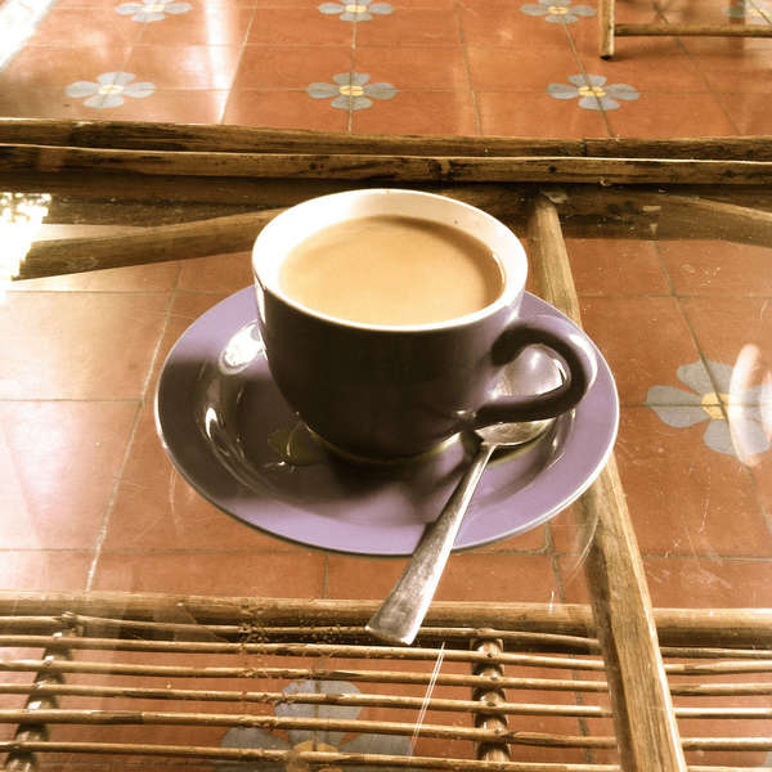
Tell me the distance between the camera and the purple saucer.
a. 38.4 centimeters
b. 18.8 centimeters
Answer: a.
Give me the depth of the metal spoon.
a. 36.9 centimeters
b. 10.4 centimeters
c. 15.8 centimeters
d. 24.1 centimeters
Answer: a.
Which of pixel 281,514 and pixel 102,367 is the camera farther from?
a. pixel 281,514
b. pixel 102,367
Answer: b.
Say the depth of the cup of tea at 402,321.
a. 38.0 centimeters
b. 25.0 centimeters
Answer: a.
If I drew a straight line from the metal spoon at 452,515 to the cup of tea at 402,321, how long would it be?
a. 46.0 centimeters
b. 6.3 centimeters
c. 12.2 centimeters
d. 23.6 centimeters
Answer: b.
